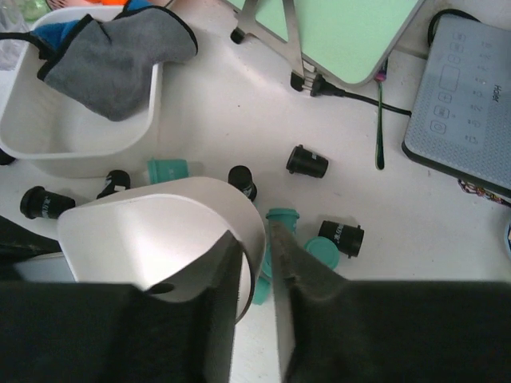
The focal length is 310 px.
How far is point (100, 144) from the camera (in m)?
0.393
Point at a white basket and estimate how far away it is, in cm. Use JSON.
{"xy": [49, 131], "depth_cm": 40.0}
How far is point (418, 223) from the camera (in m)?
0.360
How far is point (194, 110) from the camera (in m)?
0.424
